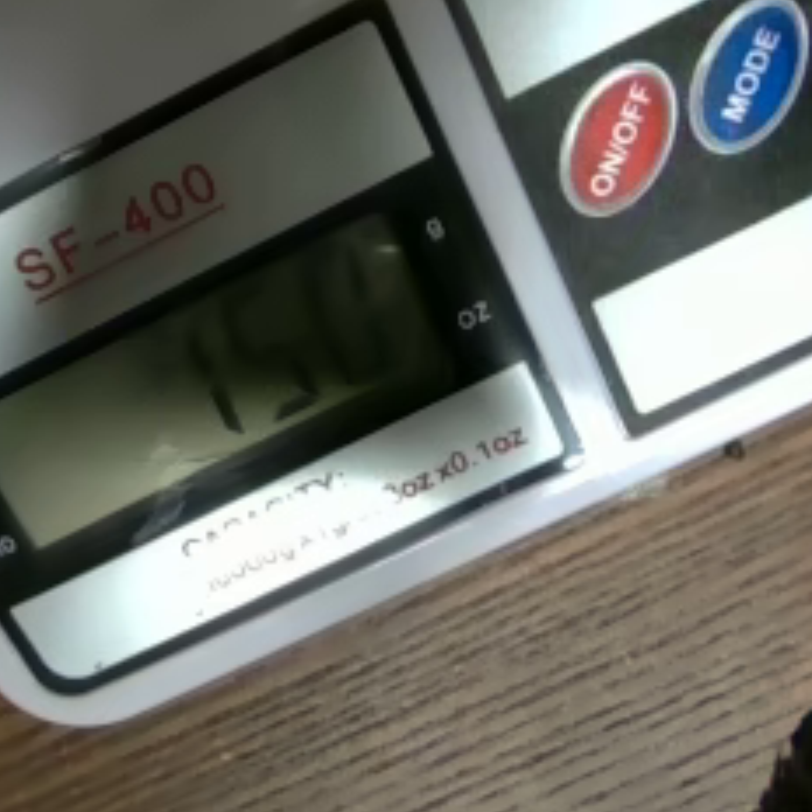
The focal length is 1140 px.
Question: Estimate how far from the lens the scale is. Roughly is fine.
Answer: 5 inches.

Question: How far from the camera would you say the display is? Roughly is fine.
Answer: 5 inches.

Question: Planning a pinch grasp: is the display narrower than the 1.3 inches finger gap?
Answer: Yes.

